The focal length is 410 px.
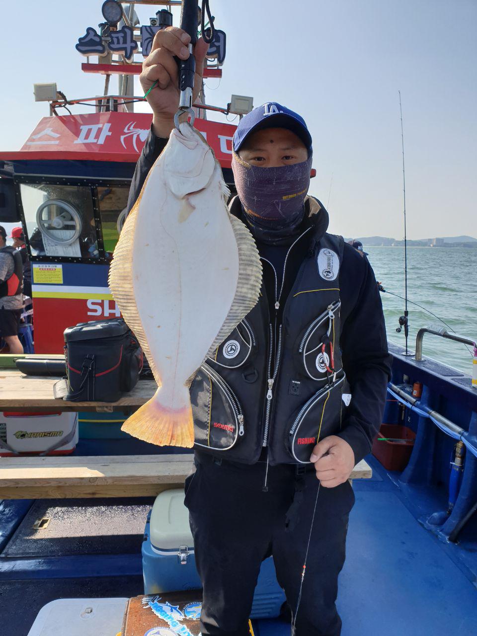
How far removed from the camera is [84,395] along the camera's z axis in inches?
126

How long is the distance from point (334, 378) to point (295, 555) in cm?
70

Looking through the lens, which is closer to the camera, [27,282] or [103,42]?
[103,42]

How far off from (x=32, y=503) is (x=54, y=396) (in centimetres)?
135

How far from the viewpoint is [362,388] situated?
1752 mm

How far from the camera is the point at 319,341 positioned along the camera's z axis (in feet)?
5.23

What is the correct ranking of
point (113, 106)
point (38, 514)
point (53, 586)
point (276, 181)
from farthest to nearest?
point (113, 106), point (38, 514), point (53, 586), point (276, 181)

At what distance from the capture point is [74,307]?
486 cm

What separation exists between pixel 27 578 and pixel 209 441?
2.38 meters

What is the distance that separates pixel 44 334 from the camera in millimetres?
4930

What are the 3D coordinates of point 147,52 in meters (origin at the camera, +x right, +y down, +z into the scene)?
(-1.08, -3.13, 4.85)

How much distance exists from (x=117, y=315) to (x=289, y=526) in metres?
3.83

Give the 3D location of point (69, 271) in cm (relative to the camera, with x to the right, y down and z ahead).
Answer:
(-197, -54, 479)

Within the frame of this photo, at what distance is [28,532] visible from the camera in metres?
3.46

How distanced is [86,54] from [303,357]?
18.6 feet

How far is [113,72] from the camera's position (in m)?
5.43

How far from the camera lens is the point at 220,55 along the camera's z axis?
5211mm

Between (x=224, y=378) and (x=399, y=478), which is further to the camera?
(x=399, y=478)

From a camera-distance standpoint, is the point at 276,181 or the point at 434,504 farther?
the point at 434,504

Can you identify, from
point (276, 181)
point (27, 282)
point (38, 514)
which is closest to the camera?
point (276, 181)

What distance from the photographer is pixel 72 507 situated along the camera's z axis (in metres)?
3.88

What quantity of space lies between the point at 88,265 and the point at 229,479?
3.78m

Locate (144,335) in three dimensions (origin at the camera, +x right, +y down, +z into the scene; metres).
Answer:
(-0.28, 0.05, 1.25)
